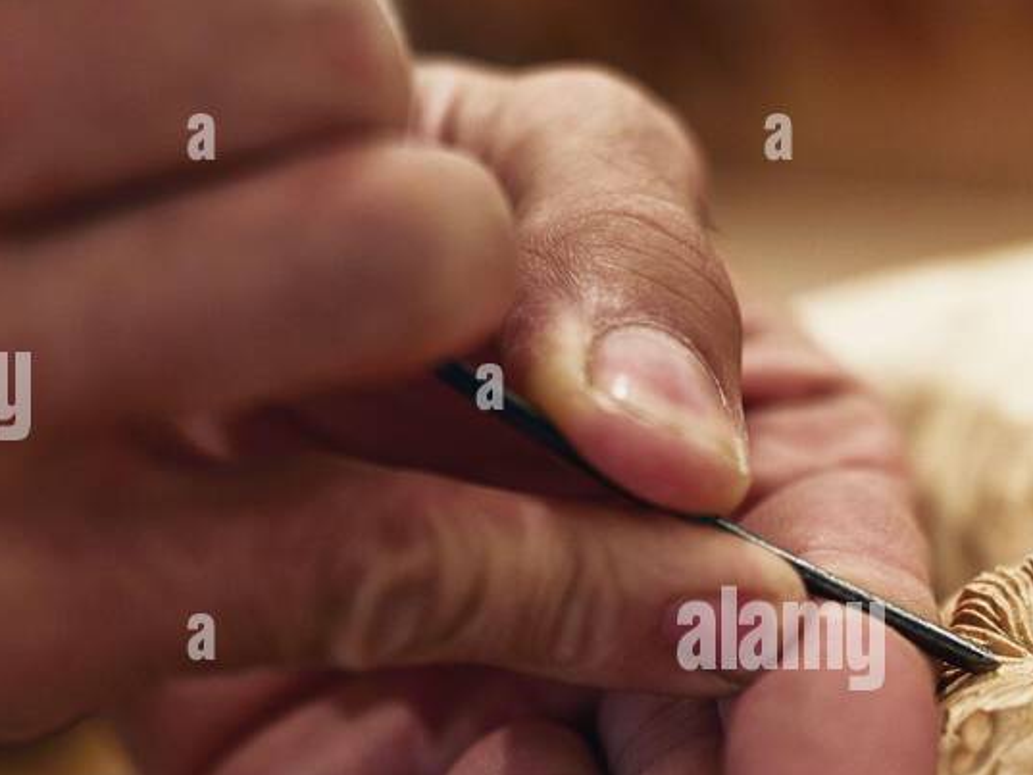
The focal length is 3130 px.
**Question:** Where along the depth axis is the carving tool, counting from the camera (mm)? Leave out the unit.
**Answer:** 285

